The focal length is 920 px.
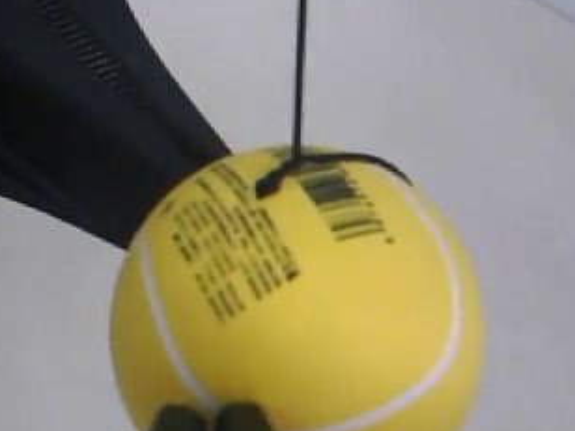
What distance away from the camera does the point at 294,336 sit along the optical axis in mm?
113

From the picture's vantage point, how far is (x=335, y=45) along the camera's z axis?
0.65m

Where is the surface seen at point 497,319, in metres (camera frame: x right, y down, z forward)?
(0.086, 0.043, 0.388)

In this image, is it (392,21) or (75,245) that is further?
(392,21)

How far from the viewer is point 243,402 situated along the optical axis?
4.51 inches

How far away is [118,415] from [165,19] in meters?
0.42

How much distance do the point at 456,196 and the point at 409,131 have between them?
0.248 ft

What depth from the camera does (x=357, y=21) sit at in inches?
27.48

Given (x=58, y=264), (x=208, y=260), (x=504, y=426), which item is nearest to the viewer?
(x=208, y=260)

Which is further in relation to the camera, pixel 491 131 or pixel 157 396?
pixel 491 131

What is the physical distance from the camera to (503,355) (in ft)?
1.21

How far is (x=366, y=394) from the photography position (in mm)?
114

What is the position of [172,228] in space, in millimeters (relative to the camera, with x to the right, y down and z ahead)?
(-15, 2, 122)

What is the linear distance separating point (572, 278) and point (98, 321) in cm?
20.8

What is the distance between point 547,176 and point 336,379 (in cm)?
41.1

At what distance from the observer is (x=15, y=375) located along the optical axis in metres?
0.34

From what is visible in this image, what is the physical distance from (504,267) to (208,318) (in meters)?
0.33

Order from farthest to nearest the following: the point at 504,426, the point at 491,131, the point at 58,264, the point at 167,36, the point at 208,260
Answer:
the point at 167,36 > the point at 491,131 > the point at 58,264 > the point at 504,426 > the point at 208,260

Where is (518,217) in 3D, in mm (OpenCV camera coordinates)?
(112, 1, 461)

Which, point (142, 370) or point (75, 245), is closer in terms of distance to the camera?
point (142, 370)

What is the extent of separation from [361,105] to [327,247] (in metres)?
0.46

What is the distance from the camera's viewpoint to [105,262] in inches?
15.98

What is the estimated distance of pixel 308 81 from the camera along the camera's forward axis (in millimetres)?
595
